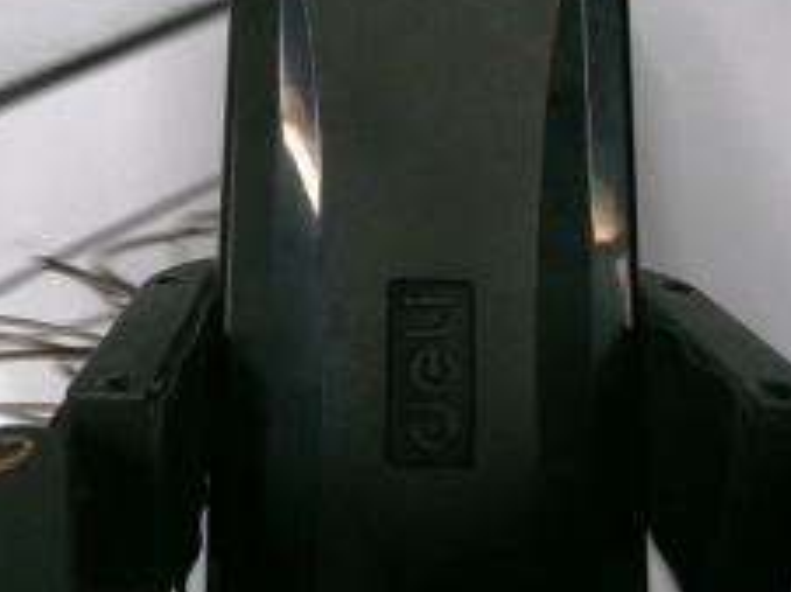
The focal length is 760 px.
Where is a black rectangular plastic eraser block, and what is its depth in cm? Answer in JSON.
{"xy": [432, 523], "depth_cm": 7.4}
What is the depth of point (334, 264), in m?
0.077
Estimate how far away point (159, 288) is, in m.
0.085
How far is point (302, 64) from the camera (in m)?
0.080
